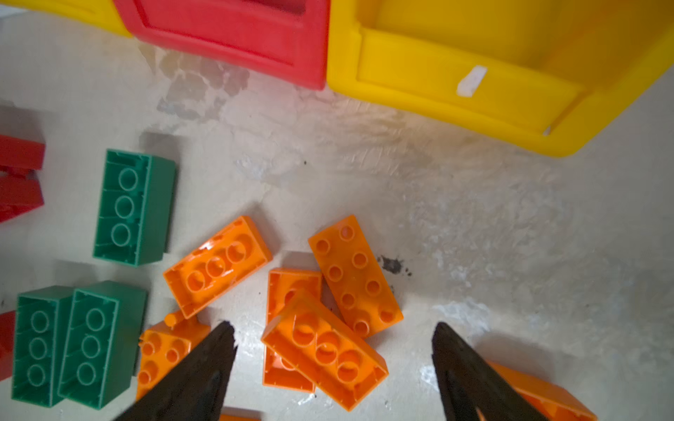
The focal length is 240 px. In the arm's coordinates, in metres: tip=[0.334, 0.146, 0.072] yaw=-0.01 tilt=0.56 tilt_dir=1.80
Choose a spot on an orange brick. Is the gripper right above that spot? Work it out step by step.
Orange brick: at (347, 260)
Where the gripper would land: (341, 305)
Offset right in the image ≈ 0.004 m
Offset up in the image ≈ 0.025 m
Image right, in the arm's axes = (cos(yaw), sin(yaw)) = (cos(-0.01), sin(-0.01)) = (1.000, -0.010)
Image up, in the arm's axes = (-sin(yaw), cos(yaw)) = (0.010, 1.000)
Move = offset right · image right + offset up · image up = 0.004 · (1.000, -0.010) + 0.025 · (0.010, 1.000) = (0.004, 0.025) m
New position = tip + move = (0.334, 0.146) + (0.004, 0.025) = (0.338, 0.171) m
Length of the move = √(0.004² + 0.025²) = 0.025 m
Lined up (within 0.02 m)? 0.025 ≥ 0.02, so no
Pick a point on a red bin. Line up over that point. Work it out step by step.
Red bin: at (265, 35)
Where the gripper would land: (341, 305)
Offset right in the image ≈ -0.033 m
Offset up in the image ≈ 0.131 m
Image right, in the arm's axes = (cos(yaw), sin(yaw)) = (cos(-0.01), sin(-0.01)) = (1.000, -0.010)
Image up, in the arm's axes = (-sin(yaw), cos(yaw)) = (0.010, 1.000)
Move = offset right · image right + offset up · image up = -0.033 · (1.000, -0.010) + 0.131 · (0.010, 1.000) = (-0.032, 0.131) m
New position = tip + move = (0.334, 0.146) + (-0.032, 0.131) = (0.302, 0.277) m
Length of the move = √((-0.032)² + 0.131²) = 0.135 m
Lined up to begin with (within 0.02 m)? 0.135 ≥ 0.02, so no
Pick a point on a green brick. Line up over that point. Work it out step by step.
Green brick: at (139, 176)
Where the gripper would land: (341, 305)
Offset right in the image ≈ -0.123 m
Offset up in the image ≈ 0.073 m
Image right, in the arm's axes = (cos(yaw), sin(yaw)) = (cos(-0.01), sin(-0.01)) = (1.000, -0.010)
Image up, in the arm's axes = (-sin(yaw), cos(yaw)) = (0.010, 1.000)
Move = offset right · image right + offset up · image up = -0.123 · (1.000, -0.010) + 0.073 · (0.010, 1.000) = (-0.122, 0.074) m
New position = tip + move = (0.334, 0.146) + (-0.122, 0.074) = (0.212, 0.220) m
Length of the move = √((-0.122)² + 0.074²) = 0.143 m
Lined up to begin with (within 0.02 m)? 0.143 ≥ 0.02, so no
